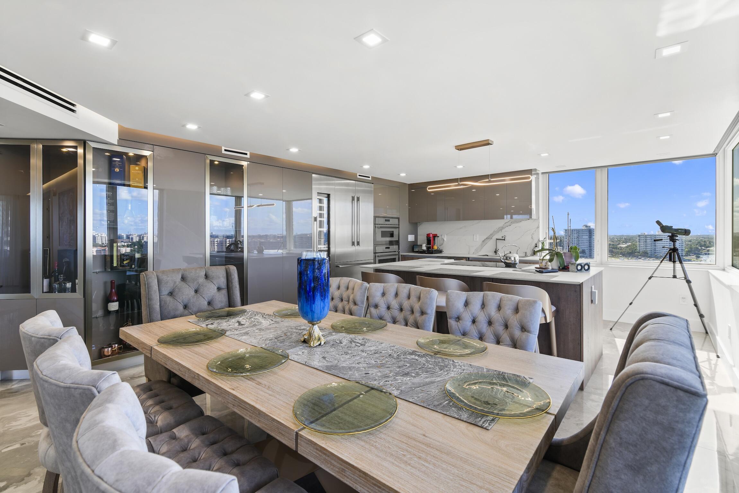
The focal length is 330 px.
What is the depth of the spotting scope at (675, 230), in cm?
405.3
